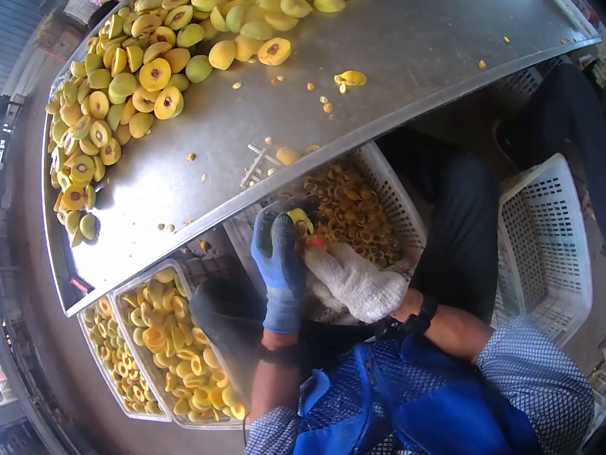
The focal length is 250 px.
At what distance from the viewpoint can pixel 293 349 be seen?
417 mm

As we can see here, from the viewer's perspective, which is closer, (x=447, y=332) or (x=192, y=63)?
(x=447, y=332)

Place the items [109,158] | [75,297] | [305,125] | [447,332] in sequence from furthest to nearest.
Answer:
[75,297] → [109,158] → [305,125] → [447,332]

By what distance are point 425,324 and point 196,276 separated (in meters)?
0.55

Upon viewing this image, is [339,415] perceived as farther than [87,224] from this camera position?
No

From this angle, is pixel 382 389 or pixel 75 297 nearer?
pixel 382 389

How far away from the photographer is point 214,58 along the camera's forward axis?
37.6 cm

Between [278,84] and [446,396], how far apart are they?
0.50m

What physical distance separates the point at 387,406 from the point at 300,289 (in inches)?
7.39

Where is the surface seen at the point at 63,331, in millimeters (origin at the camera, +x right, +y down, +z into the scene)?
(-1749, 800, 1061)

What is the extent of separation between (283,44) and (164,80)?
0.24 meters

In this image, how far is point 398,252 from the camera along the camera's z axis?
70.9cm

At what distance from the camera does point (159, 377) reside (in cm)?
60.6

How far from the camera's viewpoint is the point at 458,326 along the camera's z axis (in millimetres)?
277

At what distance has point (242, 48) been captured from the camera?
14.61 inches

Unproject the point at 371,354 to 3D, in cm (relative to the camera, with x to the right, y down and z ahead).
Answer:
(9.6, 17.3, 30.1)

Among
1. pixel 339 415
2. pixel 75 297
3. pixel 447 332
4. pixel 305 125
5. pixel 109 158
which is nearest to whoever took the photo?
pixel 339 415

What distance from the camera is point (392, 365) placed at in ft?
0.87

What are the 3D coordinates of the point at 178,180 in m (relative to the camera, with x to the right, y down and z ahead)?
(-0.228, -0.087, 0.411)

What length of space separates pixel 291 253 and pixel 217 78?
0.38 meters

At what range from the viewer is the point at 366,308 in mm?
292

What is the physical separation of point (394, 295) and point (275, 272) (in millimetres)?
148

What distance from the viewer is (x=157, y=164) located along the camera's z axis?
42.1cm
